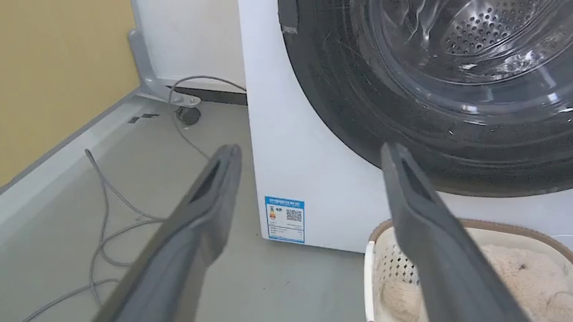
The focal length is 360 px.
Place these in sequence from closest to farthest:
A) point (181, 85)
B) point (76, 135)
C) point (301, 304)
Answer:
point (301, 304) → point (76, 135) → point (181, 85)

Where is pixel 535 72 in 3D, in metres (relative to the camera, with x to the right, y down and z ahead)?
(0.316, -0.111, 0.413)

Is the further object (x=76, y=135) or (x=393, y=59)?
(x=76, y=135)

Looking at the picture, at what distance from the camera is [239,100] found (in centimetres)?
114.9

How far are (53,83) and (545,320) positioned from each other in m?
1.029

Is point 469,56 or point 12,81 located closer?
point 469,56

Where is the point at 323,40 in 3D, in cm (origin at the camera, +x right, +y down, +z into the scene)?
(4.1, -13.6, 39.2)

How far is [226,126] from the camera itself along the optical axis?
107.2 cm

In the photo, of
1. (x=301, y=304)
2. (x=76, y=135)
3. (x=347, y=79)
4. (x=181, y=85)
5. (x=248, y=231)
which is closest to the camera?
(x=347, y=79)

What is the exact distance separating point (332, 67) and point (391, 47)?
0.085 metres

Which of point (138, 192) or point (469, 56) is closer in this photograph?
point (469, 56)

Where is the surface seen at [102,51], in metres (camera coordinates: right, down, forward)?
(-0.485, -0.291, 0.950)

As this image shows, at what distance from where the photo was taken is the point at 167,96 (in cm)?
111.1

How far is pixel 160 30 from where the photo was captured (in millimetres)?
1064

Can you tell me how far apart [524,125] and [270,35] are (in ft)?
1.113

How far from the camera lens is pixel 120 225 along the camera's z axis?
2.579 feet

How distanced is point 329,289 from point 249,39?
0.441 metres

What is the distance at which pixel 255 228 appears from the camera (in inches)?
29.56

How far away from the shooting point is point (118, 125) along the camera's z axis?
3.578 feet

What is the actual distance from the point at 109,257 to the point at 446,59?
2.277 feet

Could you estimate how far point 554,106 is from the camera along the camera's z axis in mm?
405

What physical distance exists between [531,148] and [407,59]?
19.2 centimetres

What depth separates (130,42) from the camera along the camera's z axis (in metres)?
1.033
